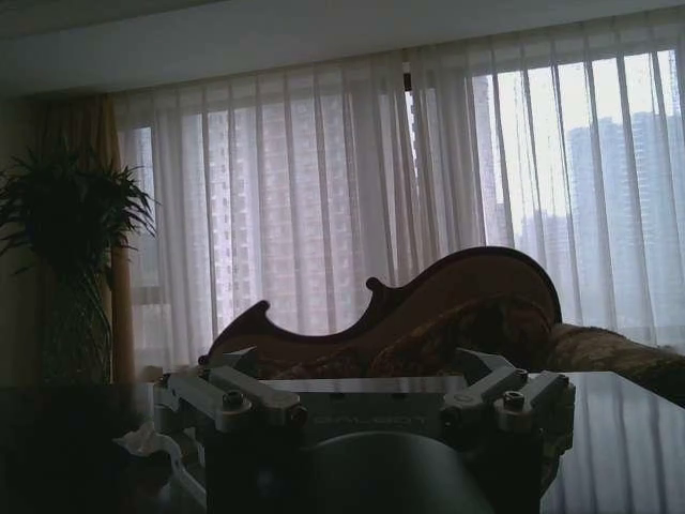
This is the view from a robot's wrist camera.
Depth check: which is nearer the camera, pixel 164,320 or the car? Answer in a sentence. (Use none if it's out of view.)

none

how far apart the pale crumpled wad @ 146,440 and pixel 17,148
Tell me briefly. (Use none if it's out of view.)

roughly 3.02 meters

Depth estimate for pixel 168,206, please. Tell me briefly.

About 2.81 meters.

